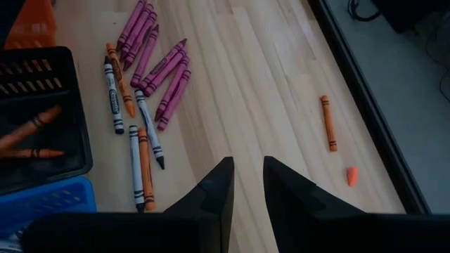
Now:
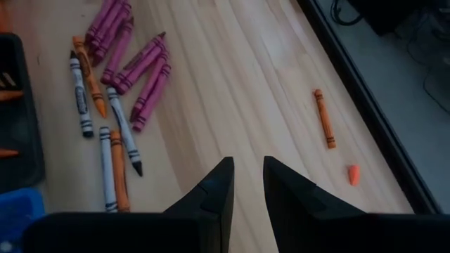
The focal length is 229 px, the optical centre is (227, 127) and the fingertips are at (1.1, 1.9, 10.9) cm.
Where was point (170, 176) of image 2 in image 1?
[188, 170]
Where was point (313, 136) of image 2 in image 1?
[316, 139]
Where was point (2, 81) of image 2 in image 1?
[52, 84]
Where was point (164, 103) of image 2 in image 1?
[184, 105]
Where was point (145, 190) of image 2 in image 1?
[167, 180]
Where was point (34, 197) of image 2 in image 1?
[86, 183]
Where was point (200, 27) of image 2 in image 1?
[218, 33]
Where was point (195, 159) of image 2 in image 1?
[210, 157]
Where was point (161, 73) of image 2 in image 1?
[182, 78]
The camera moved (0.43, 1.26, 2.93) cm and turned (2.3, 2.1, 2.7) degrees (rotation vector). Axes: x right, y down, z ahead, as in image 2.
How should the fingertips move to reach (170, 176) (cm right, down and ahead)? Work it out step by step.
Same point in image 1: (188, 170)
Lens distortion: small
Without the rotation = (188, 170) rotated by (-2.3, -2.1, -2.7) degrees = (181, 182)
Shift in x = 181 − 170 = 11 px
Pixels from centre = 181 − 227 = -46 px
Depth = (focal length × move right − pixels from centre × move ahead) ÷ shift = (229 × 0.43 − (-46) × 2.93) ÷ 11 = (98.47 − (-134.78)) ÷ 11 = 233.25 ÷ 11 = 21.2 cm
Right of the camera = (x − centre x) × depth ÷ focal length = (170 − 227) × 21.2 ÷ 229 = -5.3 cm
Down from the camera = (y − centre y) × depth ÷ focal length = (176 − 127) × 21.2 ÷ 229 = 4.5 cm
From the fingertips = (right, down, depth) − fingertips = (-5.3, 4.5, 21.2) − (1.1, 1.9, 10.9) = (-6.4, 2.6, 10.3) cm
Between the fingers? no
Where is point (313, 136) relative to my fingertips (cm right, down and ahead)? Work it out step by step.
Same point in image 1: (316, 139)
Lens distortion: small
Without the rotation = (316, 139) rotated by (-2.3, -2.1, -2.7) degrees = (307, 144)
Shift in y = 144 − 136 = 8 px, too small to triangulate
Depth ≈ 28.4 cm
Right of the camera = (x − centre x) × depth ÷ focal length = (313 − 227) × 28.4 ÷ 229 = 10.7 cm
Down from the camera = (y − centre y) × depth ÷ focal length = (136 − 127) × 28.4 ÷ 229 = 1.1 cm
From the fingertips = (right, down, depth) − fingertips = (10.7, 1.1, 28.4) − (1.1, 1.9, 10.9) = (9.6, -0.8, 17.5) cm
Between the fingers? no
